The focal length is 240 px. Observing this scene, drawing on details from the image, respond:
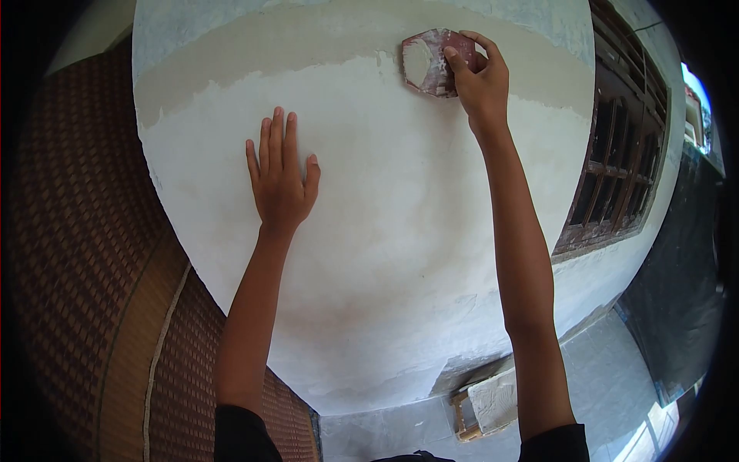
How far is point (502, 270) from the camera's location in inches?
10.53

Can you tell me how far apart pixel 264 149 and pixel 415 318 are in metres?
0.531

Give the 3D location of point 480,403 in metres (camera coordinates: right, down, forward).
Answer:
(0.544, 0.812, 0.840)

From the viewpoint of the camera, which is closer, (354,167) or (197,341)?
(354,167)

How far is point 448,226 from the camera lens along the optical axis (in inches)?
16.78

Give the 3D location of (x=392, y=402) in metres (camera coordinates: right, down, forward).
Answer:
(0.145, 1.003, 1.171)

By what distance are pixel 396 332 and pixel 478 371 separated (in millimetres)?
878

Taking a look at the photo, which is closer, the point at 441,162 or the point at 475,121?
the point at 475,121

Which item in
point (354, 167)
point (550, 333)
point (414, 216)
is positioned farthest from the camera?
point (414, 216)

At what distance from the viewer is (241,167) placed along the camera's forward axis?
11.68 inches

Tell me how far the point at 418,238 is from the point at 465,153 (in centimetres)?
17.6

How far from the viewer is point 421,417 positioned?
1165 millimetres

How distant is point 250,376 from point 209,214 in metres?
0.263

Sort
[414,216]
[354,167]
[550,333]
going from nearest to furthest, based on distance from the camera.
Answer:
[550,333] → [354,167] → [414,216]

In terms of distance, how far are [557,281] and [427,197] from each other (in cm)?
67.1

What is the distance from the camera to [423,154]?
0.340 meters

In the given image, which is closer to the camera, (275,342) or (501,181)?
(501,181)

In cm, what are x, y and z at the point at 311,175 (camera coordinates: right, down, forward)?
(-8.0, -8.5, 31.5)

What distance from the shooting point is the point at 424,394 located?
115.8 centimetres

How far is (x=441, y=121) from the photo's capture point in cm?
30.7

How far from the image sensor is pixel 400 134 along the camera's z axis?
0.317 metres

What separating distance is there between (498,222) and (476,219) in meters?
0.175

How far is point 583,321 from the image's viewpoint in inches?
47.53
